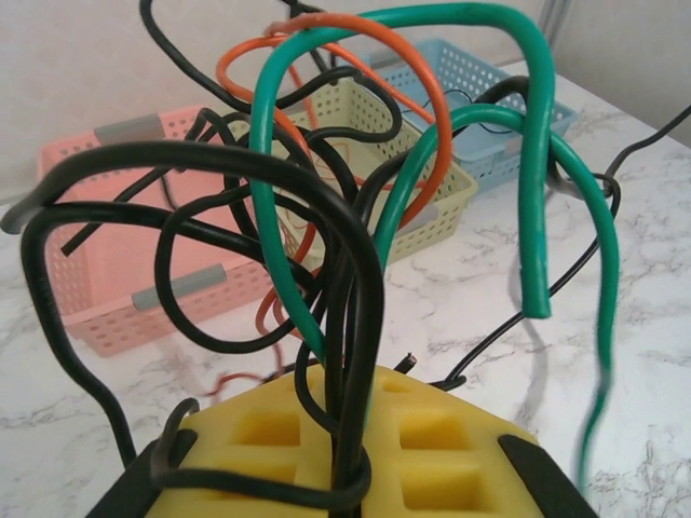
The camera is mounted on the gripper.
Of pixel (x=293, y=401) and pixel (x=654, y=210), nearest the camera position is pixel (x=293, y=401).
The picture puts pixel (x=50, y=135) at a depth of 56 centimeters.
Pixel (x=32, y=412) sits 38 centimeters from the camera.
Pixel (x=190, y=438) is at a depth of 6 centimeters.
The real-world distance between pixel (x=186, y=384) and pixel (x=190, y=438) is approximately 36 centimeters.
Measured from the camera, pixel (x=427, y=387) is 8 centimeters away.
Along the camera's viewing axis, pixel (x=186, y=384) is 39 centimeters out.
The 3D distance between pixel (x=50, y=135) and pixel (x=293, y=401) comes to 65 centimeters.
